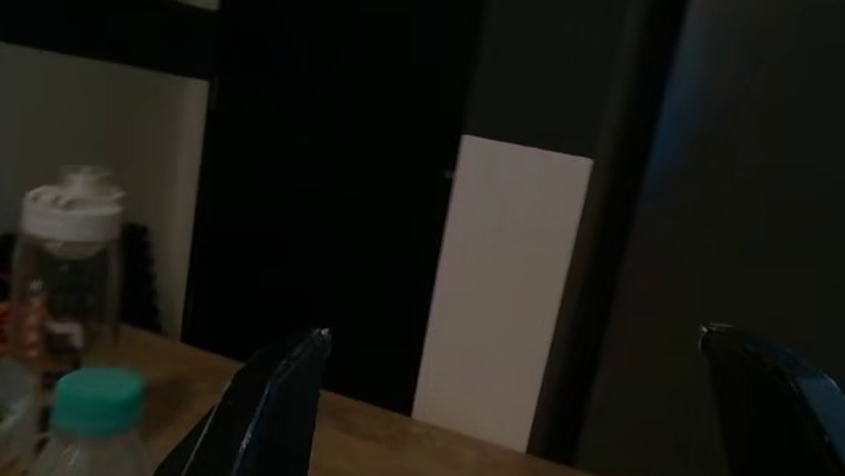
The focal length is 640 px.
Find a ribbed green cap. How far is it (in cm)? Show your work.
Location: (100, 400)
Edge pixels: (97, 368), (97, 437)
Size in pixels = 437 - 368 = 69 px
True size ~ 2.6 cm
Depth = focal length * true size / size in pixels = 640 * 2.6 / 69 = 24.1 cm
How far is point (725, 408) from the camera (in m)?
0.099
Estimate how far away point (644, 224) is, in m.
0.735
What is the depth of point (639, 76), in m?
0.743
